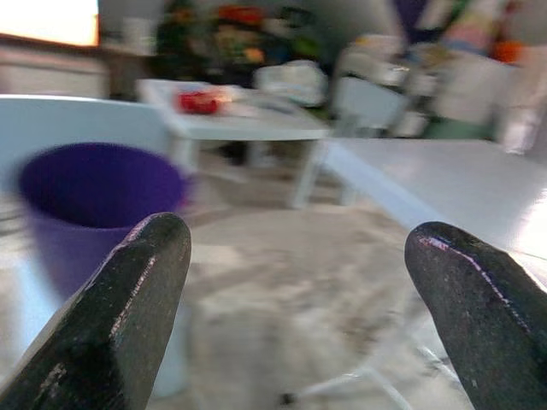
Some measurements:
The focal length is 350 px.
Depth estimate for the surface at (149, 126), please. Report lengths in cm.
~85.7 cm.
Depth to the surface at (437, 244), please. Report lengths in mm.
~89 mm.
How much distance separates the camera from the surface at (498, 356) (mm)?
~64 mm.
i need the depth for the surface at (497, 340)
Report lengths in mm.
~65 mm.
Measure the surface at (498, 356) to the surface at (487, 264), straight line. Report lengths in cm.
~1.8 cm.
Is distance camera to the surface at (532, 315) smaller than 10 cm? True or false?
True.
